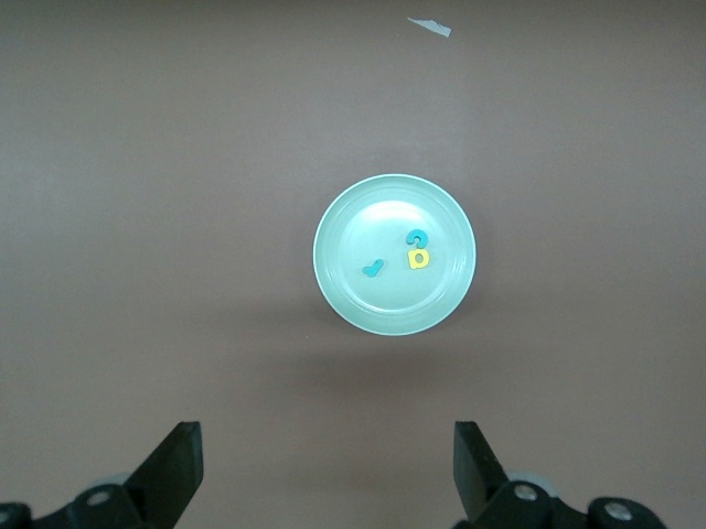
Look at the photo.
Query: The gripper should point straight at the green plate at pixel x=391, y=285. How far must it move in each in-plane direction? Reply in plain English.
Result: Aiming the tool tip at the green plate without moving forward requires 2.1 inches to the right and 0.3 inches up.
Query: How far does the hand need to go straight ahead to be even with the green plate? Reply in plain English.
Result: To be level with the green plate, the gripper must still advance 14.9 inches.
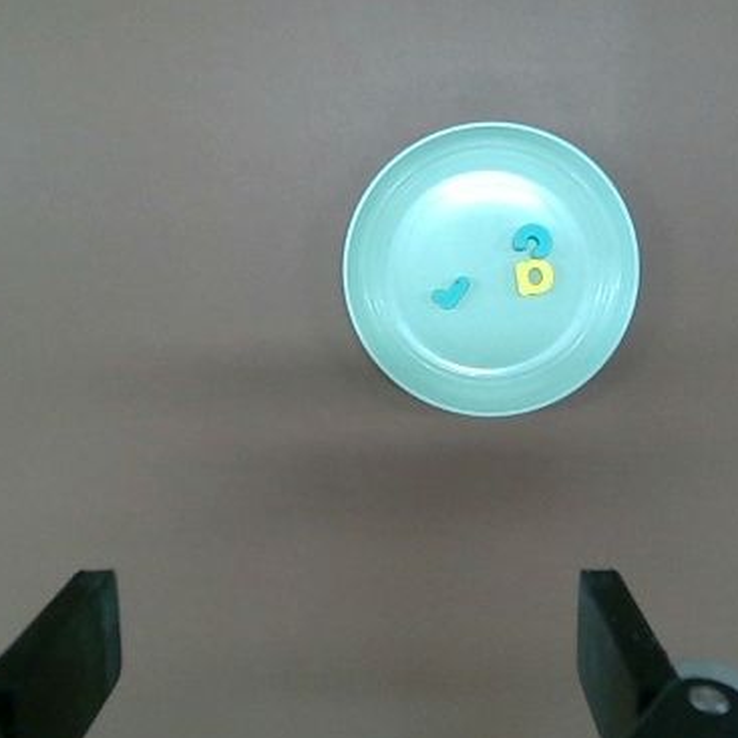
Query: The gripper should point straight at the green plate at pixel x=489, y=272. How far must it move in each in-plane direction? Reply in plain English.
Result: Aiming the tool tip at the green plate without moving forward requires 2.8 inches to the right and 1.7 inches up.
Query: How far does the hand need to go straight ahead to be even with the green plate? Reply in plain English.
Result: To be level with the green plate, the gripper must still advance 15.0 inches.
